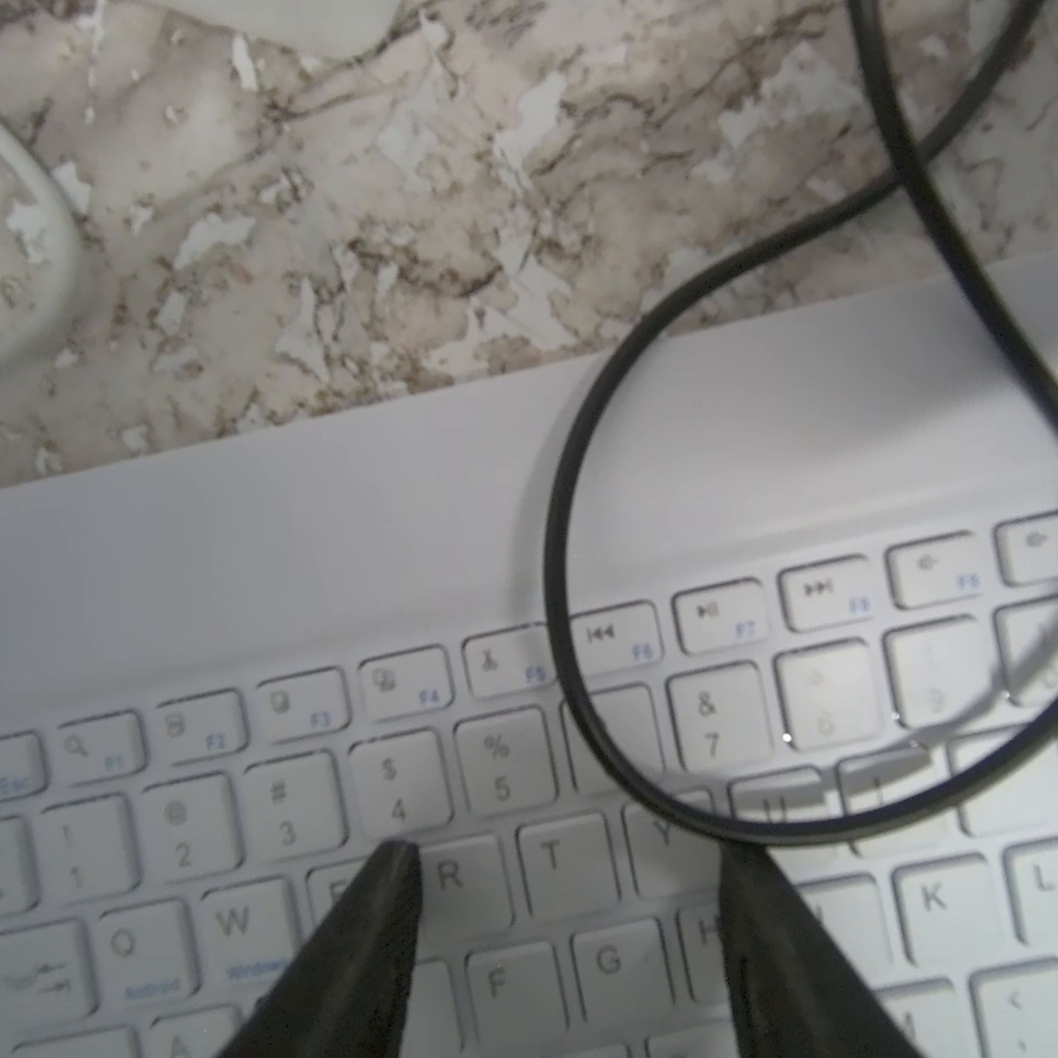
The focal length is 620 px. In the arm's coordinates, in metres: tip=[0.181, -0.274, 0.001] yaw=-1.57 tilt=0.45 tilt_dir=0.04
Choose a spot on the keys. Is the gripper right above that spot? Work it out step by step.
Keys: pixel (551, 858)
Going straight down, the gripper lands at: (564, 866)
Error right in the image ≈ -0.002 m
Error up in the image ≈ 0.004 m
Image right, in the arm's axes = (cos(yaw), sin(yaw)) = (cos(-1.57), sin(-1.57)) = (0.001, -1.000)
Image up, in the arm's axes = (-sin(yaw), cos(yaw)) = (1.000, 0.001)
Move = error right * image right + error up * image up = -0.002 * (0.001, -1.000) + 0.004 * (1.000, 0.001) = (0.004, 0.002) m
Goal = tip + move = (0.181, -0.274) + (0.004, 0.002) = (0.185, -0.272) m
Distance to move = sqrt(0.004^2 + 0.002^2) = 0.004 m
Lined up (within 0.02 m)? 0.004 < 0.02, so yes
